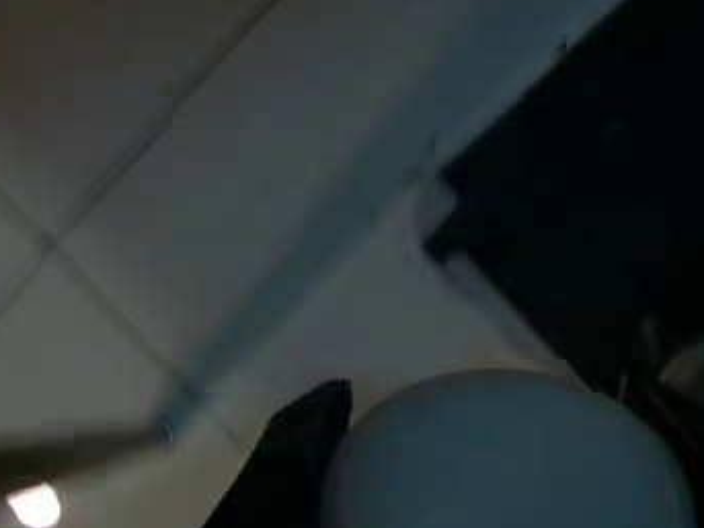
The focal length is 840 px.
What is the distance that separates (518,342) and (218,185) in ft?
0.76

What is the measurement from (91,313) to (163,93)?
0.16 meters

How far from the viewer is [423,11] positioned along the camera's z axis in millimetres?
546

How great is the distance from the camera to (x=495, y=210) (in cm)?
55.9

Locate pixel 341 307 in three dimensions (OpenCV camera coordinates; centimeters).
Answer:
(-0.7, 3.0, 58.2)

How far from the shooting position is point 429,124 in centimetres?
55.7

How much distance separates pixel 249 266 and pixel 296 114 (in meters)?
0.11

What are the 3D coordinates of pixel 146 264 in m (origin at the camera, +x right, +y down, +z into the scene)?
(-0.141, 0.000, 0.596)

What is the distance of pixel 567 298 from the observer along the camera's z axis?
0.56 m

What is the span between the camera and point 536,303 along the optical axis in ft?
1.84

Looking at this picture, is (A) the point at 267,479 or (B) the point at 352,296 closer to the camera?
(A) the point at 267,479

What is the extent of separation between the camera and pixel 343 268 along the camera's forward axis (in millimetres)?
578

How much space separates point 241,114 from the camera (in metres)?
0.57

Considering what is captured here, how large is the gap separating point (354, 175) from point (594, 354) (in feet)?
0.67

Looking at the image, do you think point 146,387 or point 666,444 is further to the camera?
point 146,387

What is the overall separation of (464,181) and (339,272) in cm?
10.5

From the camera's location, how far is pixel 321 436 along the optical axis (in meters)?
0.09

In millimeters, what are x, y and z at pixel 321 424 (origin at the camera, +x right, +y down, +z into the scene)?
(-3, 17, 91)

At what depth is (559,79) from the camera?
54.2cm

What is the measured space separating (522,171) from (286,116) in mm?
161
